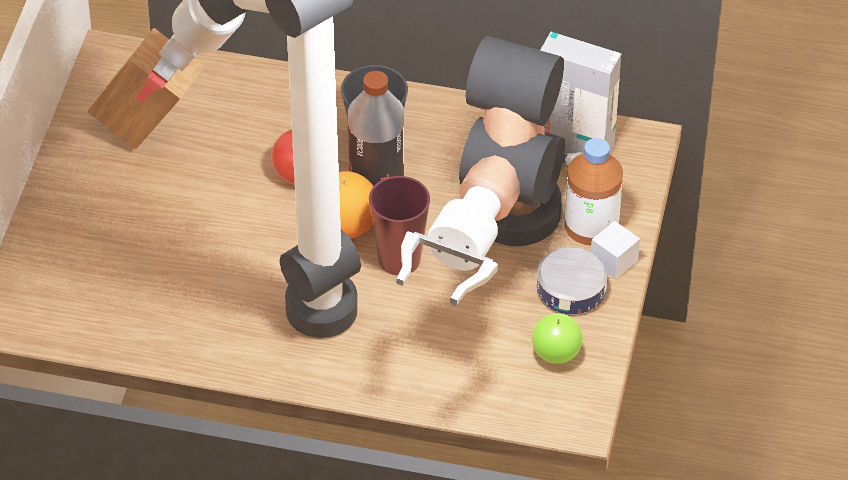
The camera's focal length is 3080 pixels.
What's the spatial distance between the bottle seen at (592, 192) and the surface at (450, 238)?
A: 0.15 m
B: 0.05 m
C: 0.26 m
D: 0.08 m
C
In three-dimensional space, how far apart are the can seen at (571, 280) and the surface at (609, 290)?
A: 0.06 m
B: 0.13 m
A
Between the block seen at (616, 249) and the surface at (429, 156), what's the distance?
A: 0.30 m
B: 0.56 m
A
Can you measure the surface at (546, 48) to the surface at (551, 131)?
A: 0.20 m
B: 0.14 m
B
how far away is the surface at (571, 348) from the surface at (326, 289)
A: 0.30 m
B: 0.50 m
A
What is the depth value of the surface at (551, 131)?
A: 3.89 m
B: 32.13 m
C: 7.86 m
D: 15.90 m
A
